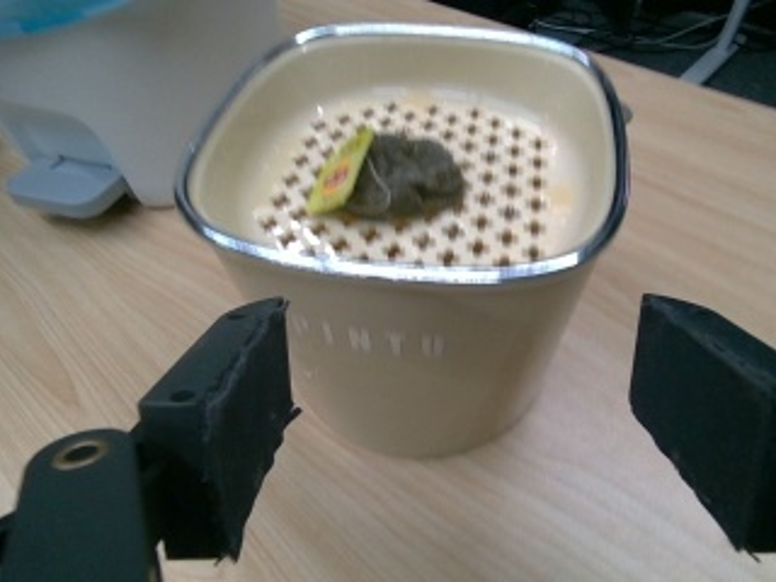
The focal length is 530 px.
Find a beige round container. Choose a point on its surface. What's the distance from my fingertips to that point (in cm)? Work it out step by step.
Where the fingertips would meet: at (457, 321), depth ≈ 11.2 cm
Beige round container: at (432, 297), depth ≈ 14.5 cm
Forward = object depth - fingertip depth = 14.5 - 11.2 = 3.3 cm
Right of the fingertips ≈ -0.4 cm
Down from the fingertips ≈ -0.5 cm
Straight-line distance = √(forward² + right² + down²) = √(3.3² + (-0.4)² + (-0.5)²) = 3.4 cm
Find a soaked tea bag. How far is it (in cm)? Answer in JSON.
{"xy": [411, 175], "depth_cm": 18.4}
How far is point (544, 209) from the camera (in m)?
0.187
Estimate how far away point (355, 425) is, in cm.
22.3
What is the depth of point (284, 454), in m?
0.241
